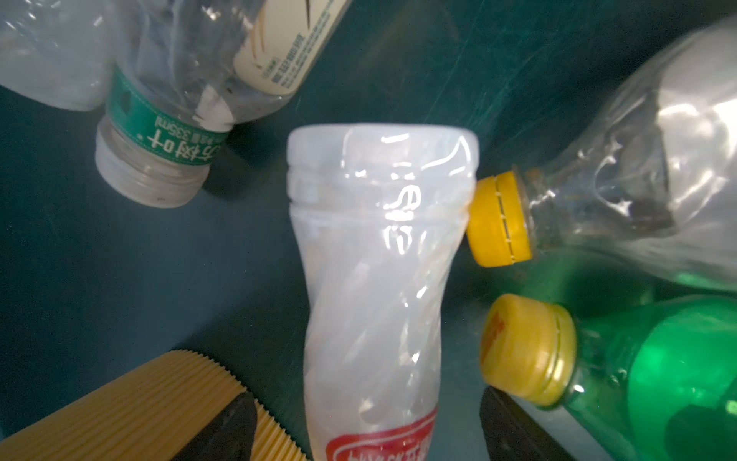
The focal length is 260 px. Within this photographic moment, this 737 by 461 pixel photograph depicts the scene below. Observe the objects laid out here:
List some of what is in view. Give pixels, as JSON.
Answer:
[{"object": "white bottle", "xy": [374, 279]}]

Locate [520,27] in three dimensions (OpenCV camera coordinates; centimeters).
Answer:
(5.7, -7.6, 9.4)

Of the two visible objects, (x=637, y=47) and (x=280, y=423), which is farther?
(x=280, y=423)

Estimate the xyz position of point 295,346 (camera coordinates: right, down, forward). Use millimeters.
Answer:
(-42, 55, 160)

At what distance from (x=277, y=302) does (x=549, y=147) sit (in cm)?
15.2

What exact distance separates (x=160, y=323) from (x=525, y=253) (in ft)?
0.778

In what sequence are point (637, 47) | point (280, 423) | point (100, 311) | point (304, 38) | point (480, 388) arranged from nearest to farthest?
point (304, 38), point (637, 47), point (480, 388), point (280, 423), point (100, 311)

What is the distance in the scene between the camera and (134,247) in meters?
0.182

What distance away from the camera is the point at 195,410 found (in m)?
0.147

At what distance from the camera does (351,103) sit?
0.117 m

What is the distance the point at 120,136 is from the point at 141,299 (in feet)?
0.471

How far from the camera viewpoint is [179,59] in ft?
0.258

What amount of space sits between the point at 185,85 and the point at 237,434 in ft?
0.339

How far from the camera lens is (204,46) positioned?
0.072m

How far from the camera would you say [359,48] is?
0.365ft

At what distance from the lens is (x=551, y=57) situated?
0.306ft

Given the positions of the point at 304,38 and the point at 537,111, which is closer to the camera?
the point at 304,38

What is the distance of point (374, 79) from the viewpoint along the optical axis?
112 millimetres
